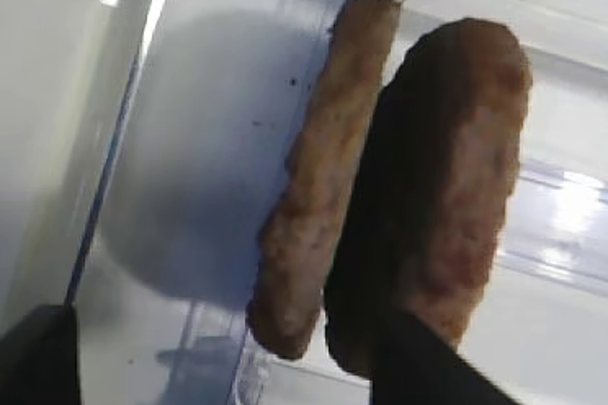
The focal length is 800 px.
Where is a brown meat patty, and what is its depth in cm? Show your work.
Position in the image: (299, 234)
Opposite edges: (286, 164), (352, 182)
Size in pixels = √((352 − 286)² + (182 − 164)²) = 68 px
Real size ≈ 1.4 cm
Depth = focal length × real size ÷ size in pixels = 800 × 1.4 ÷ 68 = 16.5 cm
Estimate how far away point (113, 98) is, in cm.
24.8
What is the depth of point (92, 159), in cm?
24.9
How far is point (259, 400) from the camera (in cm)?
26.0
